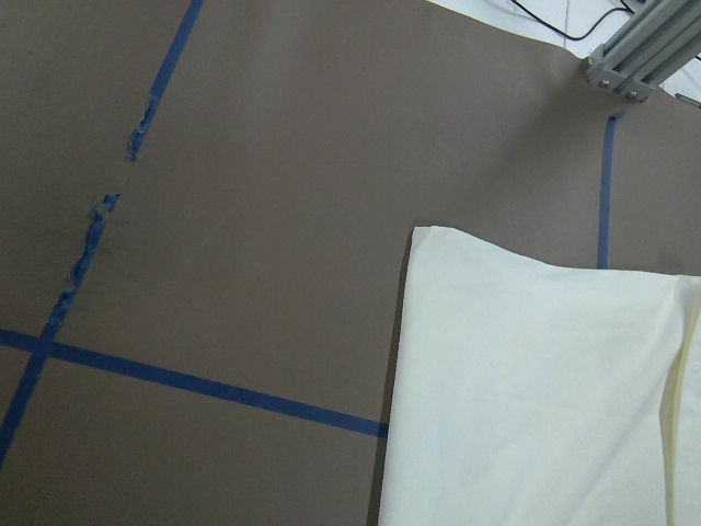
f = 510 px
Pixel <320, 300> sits 37.3cm from the camera.
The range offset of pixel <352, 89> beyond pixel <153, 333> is 9.9cm.
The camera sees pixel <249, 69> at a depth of 41.9cm.
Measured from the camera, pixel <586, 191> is 46.7cm away.
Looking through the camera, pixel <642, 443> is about 39.8cm away.
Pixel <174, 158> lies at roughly 37.9cm from the camera.
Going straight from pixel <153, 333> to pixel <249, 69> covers 22.6cm.
